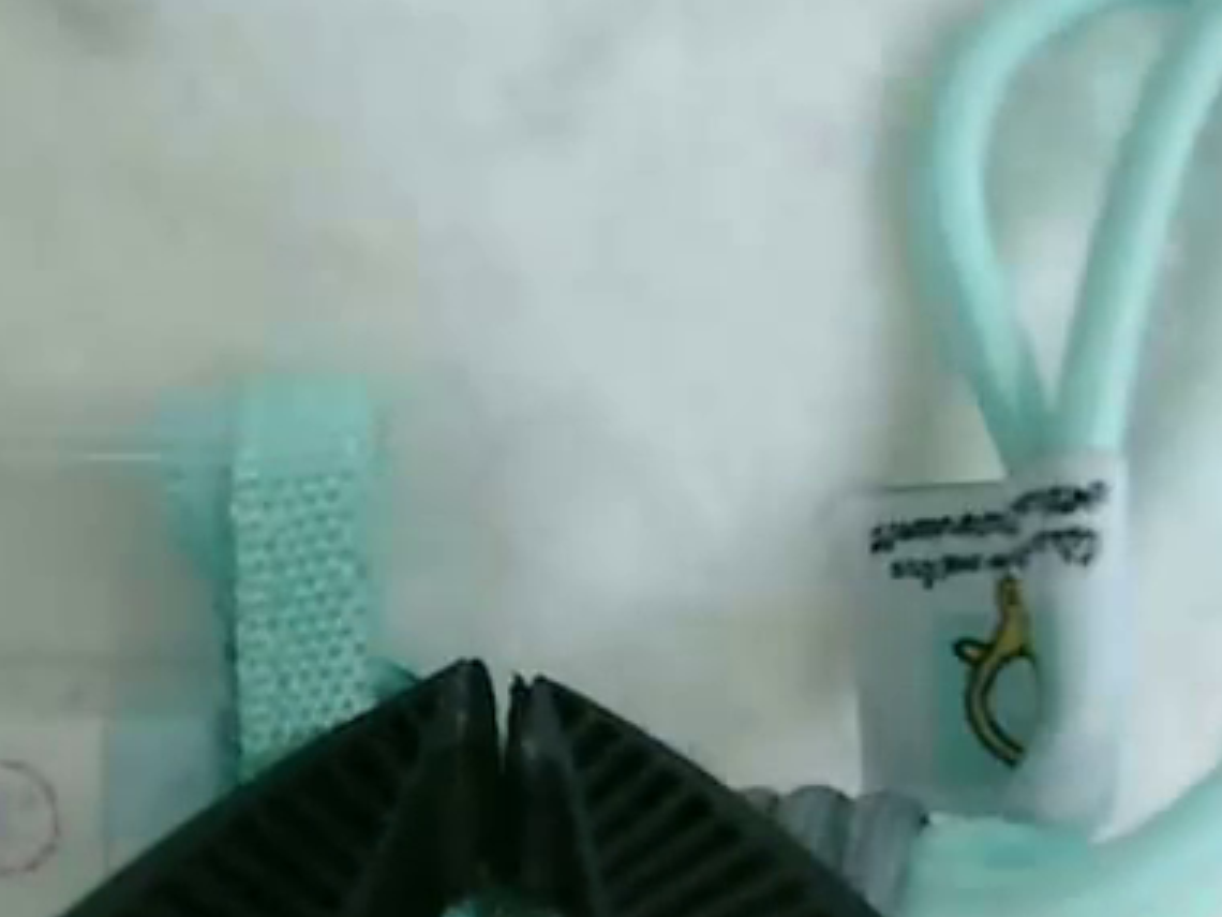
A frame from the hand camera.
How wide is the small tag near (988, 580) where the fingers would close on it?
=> 2.4cm
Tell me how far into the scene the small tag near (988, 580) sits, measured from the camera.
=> 13.6cm
